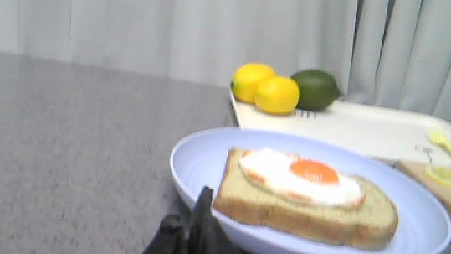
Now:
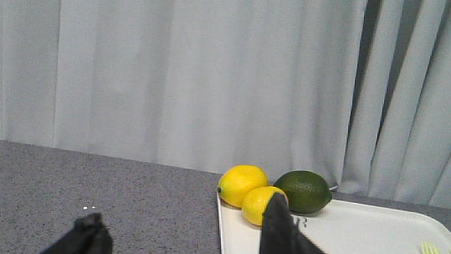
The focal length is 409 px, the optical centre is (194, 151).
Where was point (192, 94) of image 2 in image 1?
[202, 4]
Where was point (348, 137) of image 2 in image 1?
[354, 45]
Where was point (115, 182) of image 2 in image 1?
[130, 84]
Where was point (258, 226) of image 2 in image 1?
[273, 114]
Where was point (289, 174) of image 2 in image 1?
[298, 73]
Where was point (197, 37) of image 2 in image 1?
out of view
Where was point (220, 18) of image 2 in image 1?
out of view
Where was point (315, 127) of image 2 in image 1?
[323, 35]
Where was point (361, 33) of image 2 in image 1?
out of view
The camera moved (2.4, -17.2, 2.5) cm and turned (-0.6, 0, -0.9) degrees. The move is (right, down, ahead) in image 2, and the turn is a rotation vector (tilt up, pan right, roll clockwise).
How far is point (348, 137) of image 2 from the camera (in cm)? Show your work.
In image 1: (354, 45)
Lens distortion: small
Corrected for the turn = (354, 45) rotated by (0.6, 0, 0.9) degrees = (356, 43)
Disparity in y = 43 − 137 = -94 px
Pixels from centre = 43 − 151 = -108 px
Depth = (focal length × move down − pixels from centre × move ahead) ÷ disparity = (409 × (-17.2) − (-108) × 2.5) ÷ (-94) = (-7034.8 − (-270)) ÷ (-94) = -6764.8 ÷ (-94) = 72.0 cm
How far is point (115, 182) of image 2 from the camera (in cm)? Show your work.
In image 1: (130, 84)
Lens distortion: small
Corrected for the turn = (130, 84) rotated by (0.6, 0, 0.9) degrees = (131, 79)
Disparity in y = 79 − 182 = -103 px
Pixels from centre = 79 − 151 = -72 px
Depth = (focal length × move down − pixels from centre × move ahead) ÷ disparity = (409 × (-17.2) − (-72) × 2.5) ÷ (-103) = (-7034.8 − (-180)) ÷ (-103) = -6854.8 ÷ (-103) = 66.6 cm
